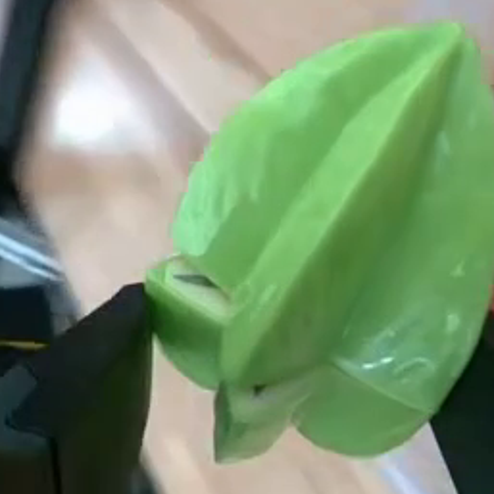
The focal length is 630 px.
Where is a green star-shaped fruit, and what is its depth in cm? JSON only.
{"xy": [354, 260], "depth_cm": 7.9}
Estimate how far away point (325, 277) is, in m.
0.08
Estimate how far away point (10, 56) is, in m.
0.50
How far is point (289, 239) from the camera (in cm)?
8.1
